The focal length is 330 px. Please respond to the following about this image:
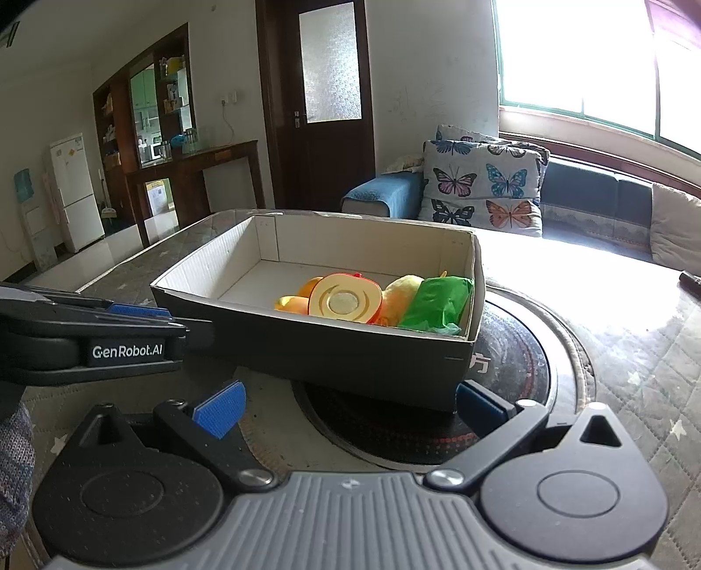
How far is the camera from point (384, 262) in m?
0.367

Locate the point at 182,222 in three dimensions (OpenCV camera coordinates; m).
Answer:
(-1.673, -0.816, 2.868)

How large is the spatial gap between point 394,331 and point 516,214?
1370mm

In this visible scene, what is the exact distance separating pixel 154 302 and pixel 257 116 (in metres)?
2.229

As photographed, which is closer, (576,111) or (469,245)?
(469,245)

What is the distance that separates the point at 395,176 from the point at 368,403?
1.397m

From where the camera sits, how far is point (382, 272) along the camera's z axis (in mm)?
374

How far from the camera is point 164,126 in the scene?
8.397 feet

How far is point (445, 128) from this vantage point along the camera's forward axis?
145.5cm

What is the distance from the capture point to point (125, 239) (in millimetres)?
2973

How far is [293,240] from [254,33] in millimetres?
2376

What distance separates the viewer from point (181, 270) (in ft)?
0.947

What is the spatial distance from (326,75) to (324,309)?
2.442 meters

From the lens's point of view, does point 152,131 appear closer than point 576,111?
No

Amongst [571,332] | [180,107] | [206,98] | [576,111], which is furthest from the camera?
[180,107]

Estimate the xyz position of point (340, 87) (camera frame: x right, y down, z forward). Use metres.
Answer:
(-0.076, -1.581, 1.991)

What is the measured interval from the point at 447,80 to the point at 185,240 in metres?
1.675

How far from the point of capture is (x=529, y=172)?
4.109 feet

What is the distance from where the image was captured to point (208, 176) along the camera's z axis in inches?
97.56

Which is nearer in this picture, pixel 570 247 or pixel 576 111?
pixel 570 247

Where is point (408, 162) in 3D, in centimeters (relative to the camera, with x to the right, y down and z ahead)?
(31.2, -76.7, 162.1)

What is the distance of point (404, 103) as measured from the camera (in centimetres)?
162.4

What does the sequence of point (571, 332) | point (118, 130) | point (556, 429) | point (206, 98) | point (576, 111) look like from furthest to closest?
point (118, 130) → point (206, 98) → point (576, 111) → point (571, 332) → point (556, 429)
